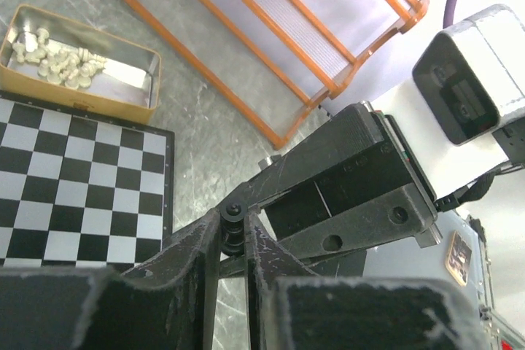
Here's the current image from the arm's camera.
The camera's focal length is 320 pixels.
Which is closer to the gripper's fingertips, the tan tray at x=135, y=95 or the board at x=56, y=175? Tell me briefly.
Answer:
closer: the board
